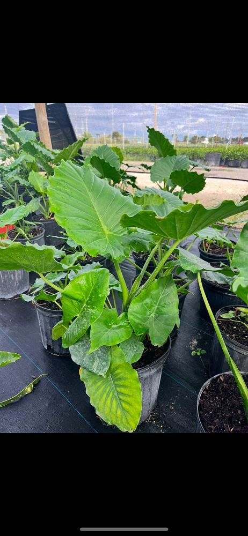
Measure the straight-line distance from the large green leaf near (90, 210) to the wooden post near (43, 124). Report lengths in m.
Approximately 3.586 meters

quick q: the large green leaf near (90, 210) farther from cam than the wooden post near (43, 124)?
No

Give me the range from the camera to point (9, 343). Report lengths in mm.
Approximately 1960 millimeters

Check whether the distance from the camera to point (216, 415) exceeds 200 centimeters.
No

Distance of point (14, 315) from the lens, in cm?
Approximately 219.7 centimeters

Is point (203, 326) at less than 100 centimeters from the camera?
No

